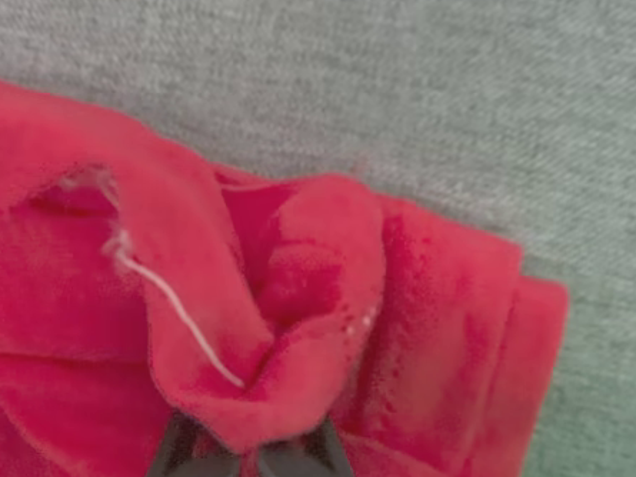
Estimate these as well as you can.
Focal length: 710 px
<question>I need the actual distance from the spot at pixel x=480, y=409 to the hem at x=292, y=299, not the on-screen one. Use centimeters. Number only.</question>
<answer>3.2</answer>
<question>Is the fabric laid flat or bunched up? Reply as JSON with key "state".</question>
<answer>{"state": "bunched up"}</answer>
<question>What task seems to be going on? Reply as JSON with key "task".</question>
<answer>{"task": "gripping or handling a piece of cloth"}</answer>
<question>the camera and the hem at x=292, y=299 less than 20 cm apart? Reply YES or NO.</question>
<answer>YES.</answer>
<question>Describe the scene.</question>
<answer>A bunched-up piece of soft, pinkish-red fabric lies on a grey, woven-looking surface. A loose white thread runs across the fabric. Dark gripper tips are partly visible at the bottom edge, right against the cloth.</answer>
